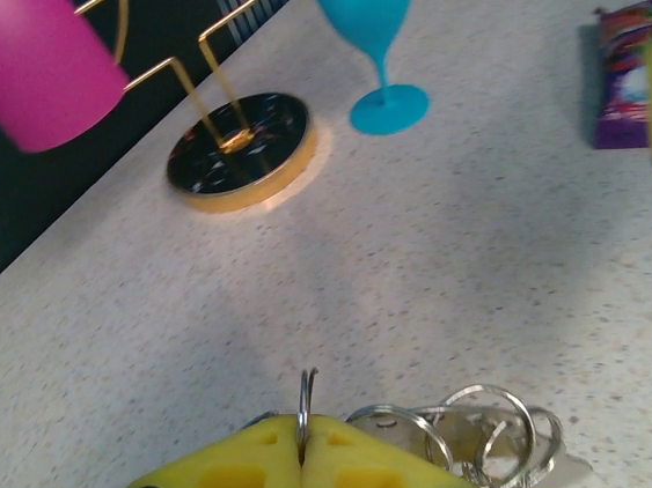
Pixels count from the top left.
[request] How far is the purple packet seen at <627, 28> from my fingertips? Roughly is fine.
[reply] It's 0.42 meters.
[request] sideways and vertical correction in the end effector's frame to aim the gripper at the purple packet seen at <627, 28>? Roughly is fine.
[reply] Move 0.25 meters right and 0.09 meters up.
